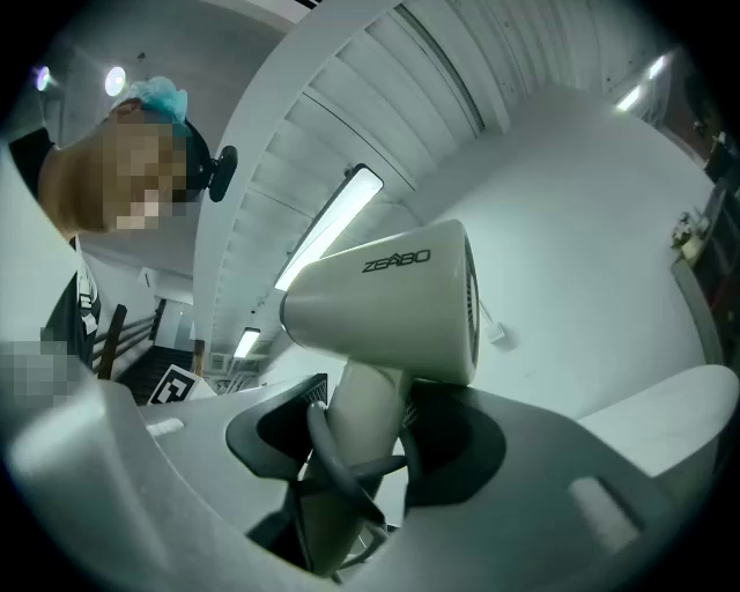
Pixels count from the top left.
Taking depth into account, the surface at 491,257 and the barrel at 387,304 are 80cm apart.
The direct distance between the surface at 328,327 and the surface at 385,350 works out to 4cm.
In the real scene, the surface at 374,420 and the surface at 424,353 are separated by 5cm, point to point.
